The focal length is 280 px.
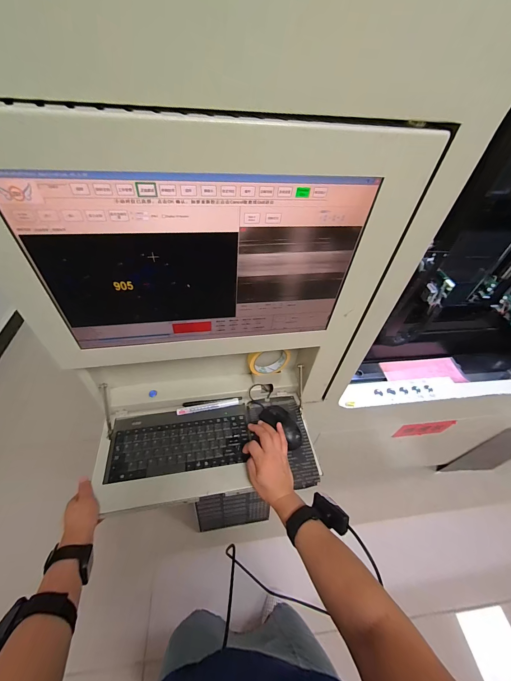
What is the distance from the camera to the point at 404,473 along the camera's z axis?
1571mm

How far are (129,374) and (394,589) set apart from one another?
1858mm

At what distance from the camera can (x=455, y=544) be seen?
1354 millimetres

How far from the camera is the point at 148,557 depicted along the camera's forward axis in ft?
3.48

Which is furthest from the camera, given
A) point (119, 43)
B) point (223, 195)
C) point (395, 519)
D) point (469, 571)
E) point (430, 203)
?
point (395, 519)

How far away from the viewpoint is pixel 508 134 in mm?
525

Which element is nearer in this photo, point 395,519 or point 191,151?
point 191,151

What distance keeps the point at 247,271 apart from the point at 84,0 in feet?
1.48

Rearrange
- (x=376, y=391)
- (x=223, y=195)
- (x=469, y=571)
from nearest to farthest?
(x=223, y=195), (x=376, y=391), (x=469, y=571)

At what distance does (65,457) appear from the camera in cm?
140.8

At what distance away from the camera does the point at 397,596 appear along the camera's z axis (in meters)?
1.50

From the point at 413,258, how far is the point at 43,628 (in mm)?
669

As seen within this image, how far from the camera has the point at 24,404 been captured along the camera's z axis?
1.33 metres

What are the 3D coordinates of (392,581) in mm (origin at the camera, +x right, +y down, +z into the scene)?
(732, 1291, 1519)

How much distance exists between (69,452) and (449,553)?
6.372ft

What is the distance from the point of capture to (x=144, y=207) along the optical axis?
0.972 ft

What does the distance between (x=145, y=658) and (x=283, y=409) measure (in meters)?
1.01

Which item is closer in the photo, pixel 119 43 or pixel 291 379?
pixel 119 43

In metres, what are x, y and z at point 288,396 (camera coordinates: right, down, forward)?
(0.081, 0.136, 0.688)

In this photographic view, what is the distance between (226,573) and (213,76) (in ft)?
5.08

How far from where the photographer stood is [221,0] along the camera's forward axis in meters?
0.47

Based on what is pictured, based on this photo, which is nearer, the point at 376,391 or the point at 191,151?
the point at 191,151

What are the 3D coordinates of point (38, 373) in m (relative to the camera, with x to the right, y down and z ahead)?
(-1.068, 0.160, 1.362)
